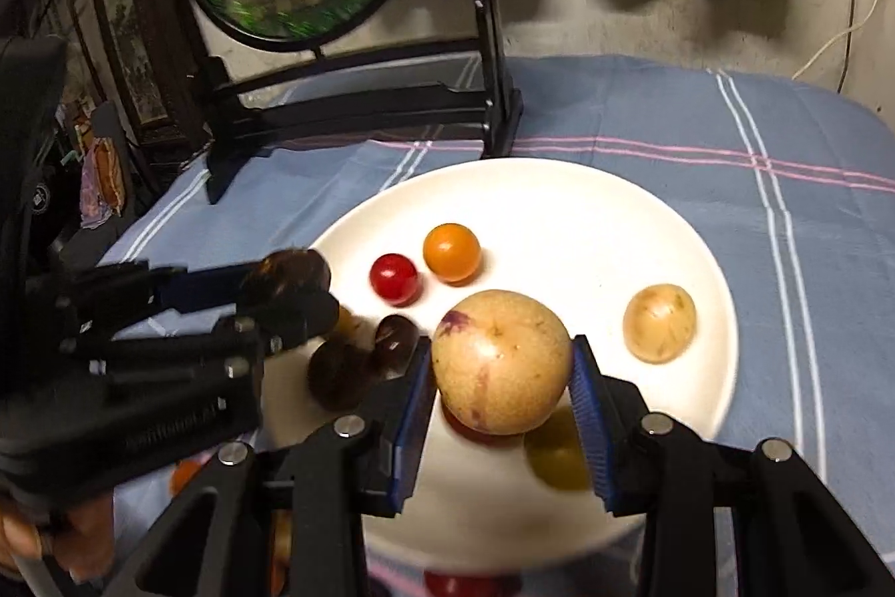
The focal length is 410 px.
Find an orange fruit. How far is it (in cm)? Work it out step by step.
Pixel: (451, 252)
Endpoints: (431, 229), (475, 276)
Size in the image = √((475 - 431)² + (276 - 229)²) = 64 px
Physical size ≈ 3.8 cm
Depth = focal length · physical size / size in the image = 410 · 3.8 / 64 = 24.3 cm
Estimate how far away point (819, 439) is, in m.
0.141
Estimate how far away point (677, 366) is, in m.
0.187
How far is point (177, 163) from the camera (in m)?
1.228
